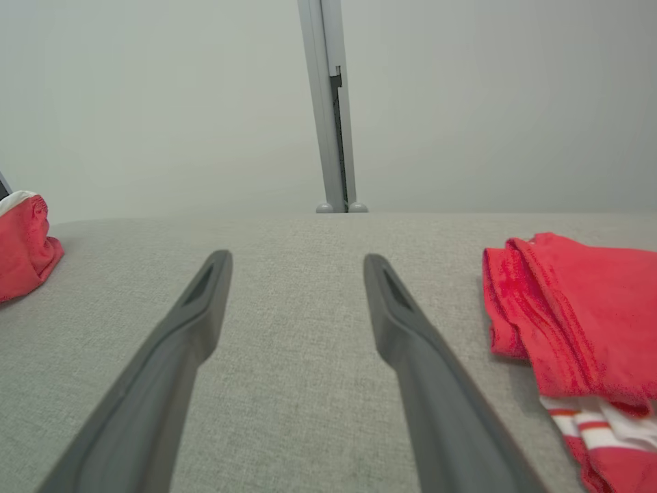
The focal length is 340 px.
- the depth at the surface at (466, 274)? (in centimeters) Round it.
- approx. 27 cm
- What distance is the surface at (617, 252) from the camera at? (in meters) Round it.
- approx. 0.23 m
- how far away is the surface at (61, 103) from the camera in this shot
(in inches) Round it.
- approx. 29 in
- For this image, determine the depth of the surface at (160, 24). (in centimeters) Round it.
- approx. 59 cm
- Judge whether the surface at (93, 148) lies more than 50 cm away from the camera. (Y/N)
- Y
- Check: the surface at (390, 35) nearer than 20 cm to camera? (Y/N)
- N
